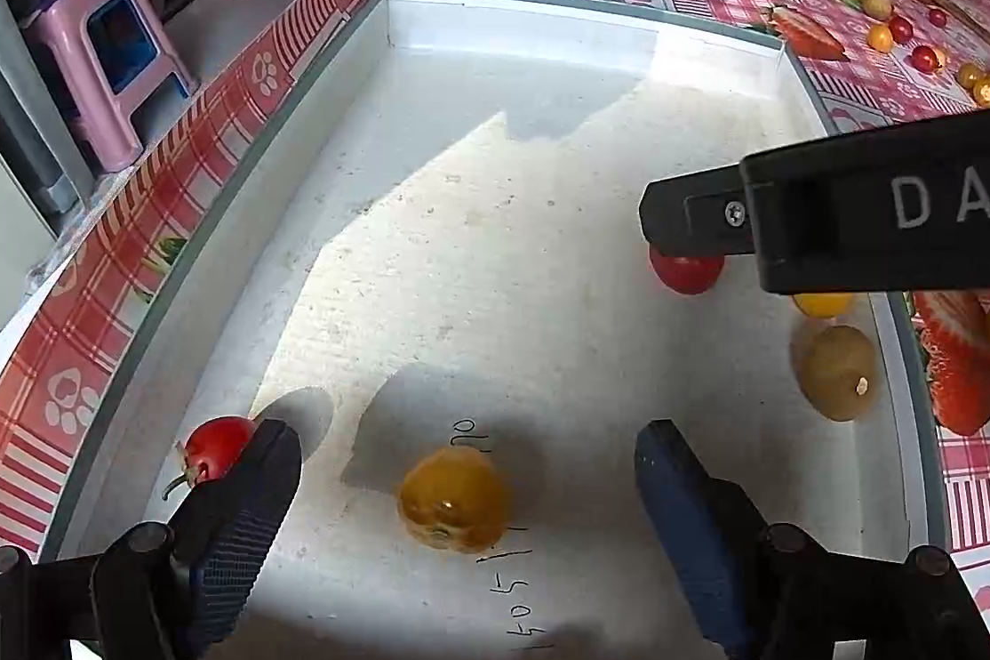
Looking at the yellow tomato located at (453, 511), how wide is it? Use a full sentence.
To grasp the yellow tomato located at (453, 511), the gripper must open about 2.5cm.
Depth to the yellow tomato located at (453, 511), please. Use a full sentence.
The camera is separated from the yellow tomato located at (453, 511) by 10.9cm.
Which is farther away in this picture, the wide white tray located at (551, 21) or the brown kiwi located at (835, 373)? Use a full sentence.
In terms of distance to the camera, between the wide white tray located at (551, 21) and the brown kiwi located at (835, 373) the larger belongs to the wide white tray.
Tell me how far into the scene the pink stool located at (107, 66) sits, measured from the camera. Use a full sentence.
The distance between the camera and the pink stool located at (107, 66) comes out to 104.9cm.
